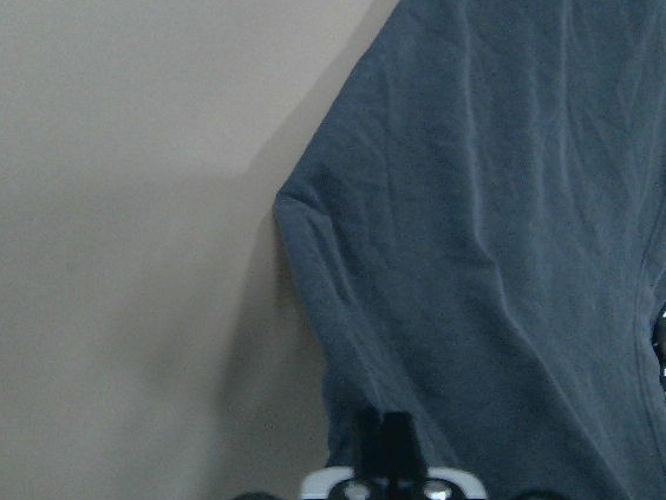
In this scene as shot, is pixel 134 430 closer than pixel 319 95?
Yes

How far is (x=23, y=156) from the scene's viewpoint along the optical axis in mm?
146

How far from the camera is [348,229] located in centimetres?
20.0

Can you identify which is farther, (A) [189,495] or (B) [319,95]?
(B) [319,95]

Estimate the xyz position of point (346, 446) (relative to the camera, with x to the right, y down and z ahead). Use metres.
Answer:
(0.004, 0.054, 0.152)

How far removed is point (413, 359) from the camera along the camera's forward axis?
202 mm

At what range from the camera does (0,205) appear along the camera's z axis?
0.142 meters

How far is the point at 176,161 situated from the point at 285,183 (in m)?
0.038

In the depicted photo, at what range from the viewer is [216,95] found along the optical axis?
0.180 m

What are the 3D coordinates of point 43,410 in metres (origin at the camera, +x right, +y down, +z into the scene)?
(-0.076, 0.042, 0.145)

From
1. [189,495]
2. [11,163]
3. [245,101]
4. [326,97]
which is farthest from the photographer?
[326,97]

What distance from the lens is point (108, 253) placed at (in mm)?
157

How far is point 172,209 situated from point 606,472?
200 millimetres

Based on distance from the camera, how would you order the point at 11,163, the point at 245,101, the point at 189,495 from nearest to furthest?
1. the point at 11,163
2. the point at 189,495
3. the point at 245,101

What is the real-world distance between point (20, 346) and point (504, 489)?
17.4 centimetres

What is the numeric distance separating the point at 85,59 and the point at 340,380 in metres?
0.118

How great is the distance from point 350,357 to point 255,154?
0.075m

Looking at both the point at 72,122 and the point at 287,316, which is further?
the point at 287,316

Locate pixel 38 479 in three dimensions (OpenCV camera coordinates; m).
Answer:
(-0.076, 0.059, 0.143)

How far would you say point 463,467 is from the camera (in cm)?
20.4

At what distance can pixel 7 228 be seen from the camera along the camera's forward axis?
0.468ft

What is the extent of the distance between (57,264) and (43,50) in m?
0.059

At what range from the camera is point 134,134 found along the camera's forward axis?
0.163 meters
